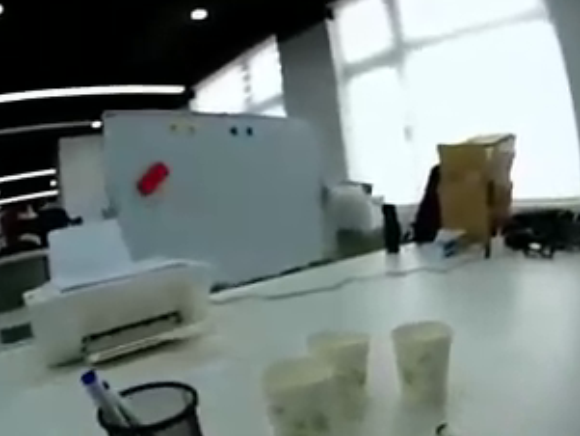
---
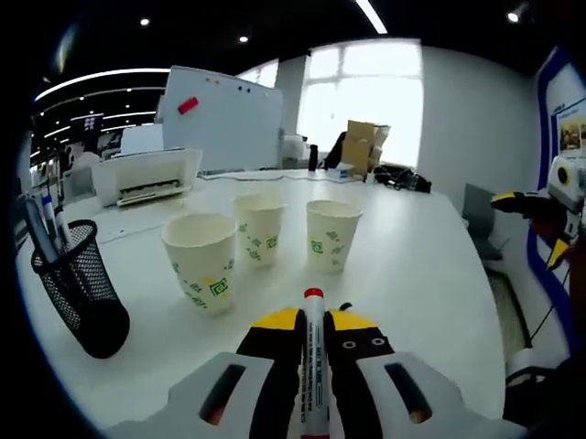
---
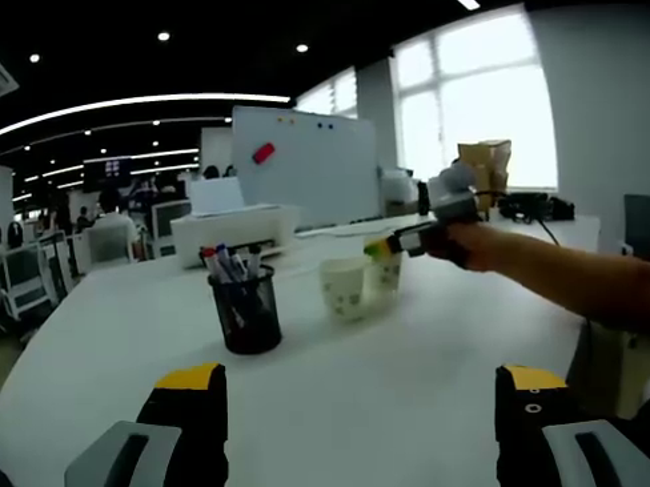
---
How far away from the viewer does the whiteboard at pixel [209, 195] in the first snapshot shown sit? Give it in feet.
About 4.5 feet
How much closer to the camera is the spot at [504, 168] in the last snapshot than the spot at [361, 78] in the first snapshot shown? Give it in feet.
5.3 feet
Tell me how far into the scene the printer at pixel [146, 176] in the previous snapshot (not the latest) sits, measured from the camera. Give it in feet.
About 1.5 feet
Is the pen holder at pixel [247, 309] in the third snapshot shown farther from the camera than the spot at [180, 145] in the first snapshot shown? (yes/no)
No
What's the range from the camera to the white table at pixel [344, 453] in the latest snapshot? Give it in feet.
About 0.6 feet
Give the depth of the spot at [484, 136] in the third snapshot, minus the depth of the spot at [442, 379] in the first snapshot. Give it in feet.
5.6 feet
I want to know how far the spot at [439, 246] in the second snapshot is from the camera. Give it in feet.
About 1.2 feet
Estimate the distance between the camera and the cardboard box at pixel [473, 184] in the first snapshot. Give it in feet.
About 5.2 feet
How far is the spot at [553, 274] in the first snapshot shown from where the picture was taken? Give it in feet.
About 3.1 feet
